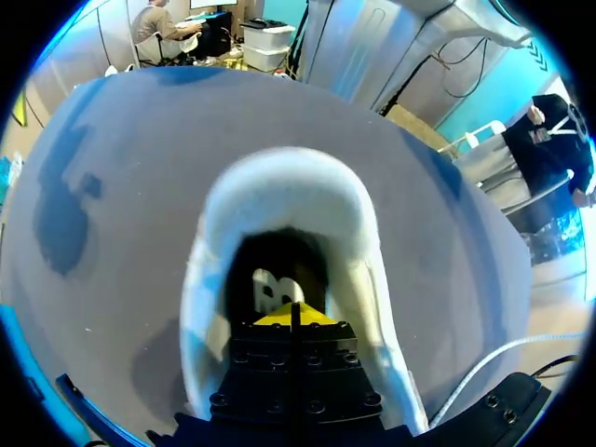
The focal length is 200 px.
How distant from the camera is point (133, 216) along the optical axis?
138 mm

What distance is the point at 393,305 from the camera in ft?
0.518

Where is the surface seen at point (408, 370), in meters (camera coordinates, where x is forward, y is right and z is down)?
(0.139, 0.115, 0.147)

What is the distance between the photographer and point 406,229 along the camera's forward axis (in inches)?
7.31

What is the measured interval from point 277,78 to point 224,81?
78 millimetres

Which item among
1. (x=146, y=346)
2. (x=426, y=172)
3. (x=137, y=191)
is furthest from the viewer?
(x=426, y=172)

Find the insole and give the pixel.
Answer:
(268, 290)

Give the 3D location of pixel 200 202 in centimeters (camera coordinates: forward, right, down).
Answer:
(15.5, -8.3, -2.2)

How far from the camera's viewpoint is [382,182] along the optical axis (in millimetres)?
198

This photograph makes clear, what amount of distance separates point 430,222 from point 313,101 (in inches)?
8.37

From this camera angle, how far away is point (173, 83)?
199mm

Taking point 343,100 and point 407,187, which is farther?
point 343,100

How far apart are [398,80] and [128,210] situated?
0.706 meters

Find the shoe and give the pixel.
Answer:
[280, 186]

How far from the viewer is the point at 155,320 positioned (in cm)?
11.8

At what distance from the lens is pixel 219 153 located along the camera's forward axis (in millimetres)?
173

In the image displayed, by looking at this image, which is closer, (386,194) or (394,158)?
(386,194)

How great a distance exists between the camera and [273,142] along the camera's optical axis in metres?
0.188

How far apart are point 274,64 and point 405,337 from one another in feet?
6.761
